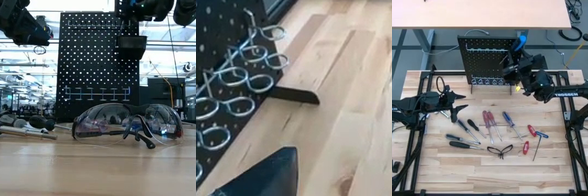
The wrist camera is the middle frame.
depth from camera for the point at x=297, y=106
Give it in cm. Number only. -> 47.0
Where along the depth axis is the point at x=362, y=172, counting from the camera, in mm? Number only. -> 368
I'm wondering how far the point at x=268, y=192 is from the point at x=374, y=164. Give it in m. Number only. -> 0.315
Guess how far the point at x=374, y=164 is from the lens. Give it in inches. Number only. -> 14.7
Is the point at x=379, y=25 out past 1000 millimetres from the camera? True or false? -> false
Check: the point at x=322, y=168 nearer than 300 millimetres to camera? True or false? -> false
